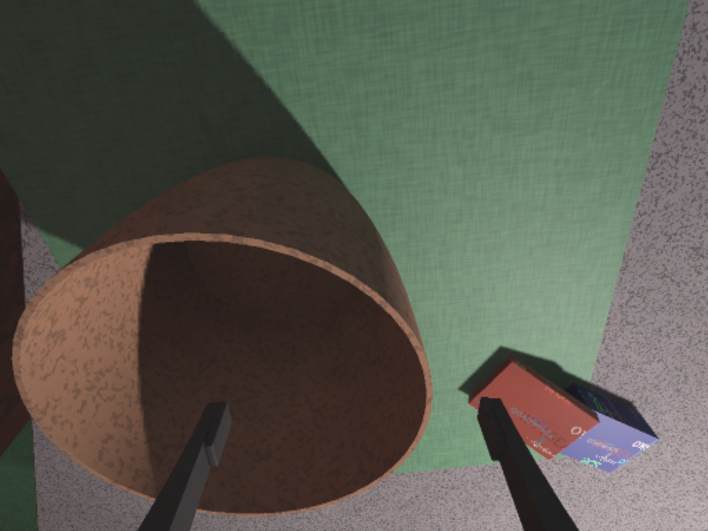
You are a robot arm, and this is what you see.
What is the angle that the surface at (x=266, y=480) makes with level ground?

89 deg.

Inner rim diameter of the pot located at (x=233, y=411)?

15.9 cm.

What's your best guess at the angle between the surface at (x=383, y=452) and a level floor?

89 deg.

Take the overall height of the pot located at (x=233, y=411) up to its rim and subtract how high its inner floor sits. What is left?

13.6 cm.

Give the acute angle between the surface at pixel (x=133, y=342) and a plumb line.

7 deg.

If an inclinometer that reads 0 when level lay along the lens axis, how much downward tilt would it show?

58 deg.

